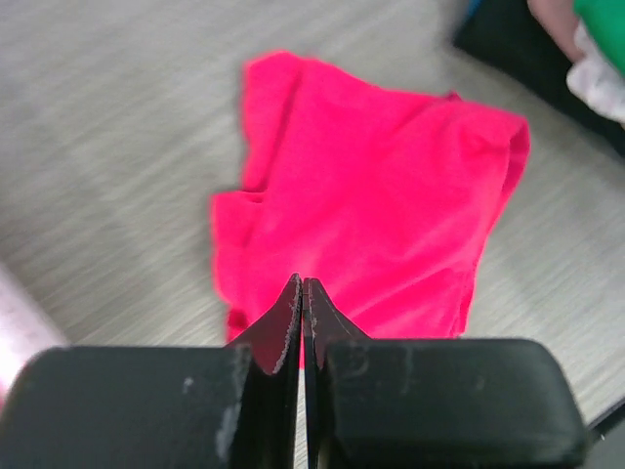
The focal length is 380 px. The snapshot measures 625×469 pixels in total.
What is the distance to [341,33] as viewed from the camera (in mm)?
262

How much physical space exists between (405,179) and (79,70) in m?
0.21

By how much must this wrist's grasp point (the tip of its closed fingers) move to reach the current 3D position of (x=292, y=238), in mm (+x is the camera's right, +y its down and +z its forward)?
(-9, -17, 81)

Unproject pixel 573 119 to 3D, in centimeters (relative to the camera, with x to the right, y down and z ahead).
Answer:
(19.8, -8.9, 28.8)

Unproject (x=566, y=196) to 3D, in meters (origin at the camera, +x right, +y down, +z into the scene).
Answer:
(0.205, -0.032, 0.307)

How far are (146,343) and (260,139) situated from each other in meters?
0.16

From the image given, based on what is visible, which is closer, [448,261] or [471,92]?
[448,261]

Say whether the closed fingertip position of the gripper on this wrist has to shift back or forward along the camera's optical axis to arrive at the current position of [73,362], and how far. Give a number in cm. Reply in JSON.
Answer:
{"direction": "back", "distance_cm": 11.6}

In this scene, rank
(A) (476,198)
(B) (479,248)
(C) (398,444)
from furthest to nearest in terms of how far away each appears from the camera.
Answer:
1. (B) (479,248)
2. (A) (476,198)
3. (C) (398,444)

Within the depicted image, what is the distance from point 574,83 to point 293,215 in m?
0.20

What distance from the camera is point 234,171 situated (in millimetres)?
260

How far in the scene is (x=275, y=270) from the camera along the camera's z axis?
0.743 ft

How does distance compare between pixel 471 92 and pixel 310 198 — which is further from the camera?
pixel 471 92

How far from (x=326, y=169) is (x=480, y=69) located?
14.8 centimetres

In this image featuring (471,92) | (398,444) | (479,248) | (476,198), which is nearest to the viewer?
(398,444)

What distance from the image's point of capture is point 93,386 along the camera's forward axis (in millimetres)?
32

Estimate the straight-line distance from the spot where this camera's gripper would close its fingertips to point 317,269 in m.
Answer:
0.08

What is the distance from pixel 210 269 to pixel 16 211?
12.5 cm

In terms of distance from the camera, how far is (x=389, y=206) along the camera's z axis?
23.5cm

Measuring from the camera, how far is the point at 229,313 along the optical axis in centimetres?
25.1

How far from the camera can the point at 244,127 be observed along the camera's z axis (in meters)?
0.25

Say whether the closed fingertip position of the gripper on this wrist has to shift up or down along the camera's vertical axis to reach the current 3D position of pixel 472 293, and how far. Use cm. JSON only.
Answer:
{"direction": "down", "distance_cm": 2.1}

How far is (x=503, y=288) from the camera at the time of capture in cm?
30.6

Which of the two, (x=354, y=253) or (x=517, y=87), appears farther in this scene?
(x=517, y=87)

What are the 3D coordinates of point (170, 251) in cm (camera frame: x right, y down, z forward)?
(-9.7, 1.0, 25.9)

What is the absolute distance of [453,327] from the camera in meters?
0.26

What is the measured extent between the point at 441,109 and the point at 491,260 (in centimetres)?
13.5
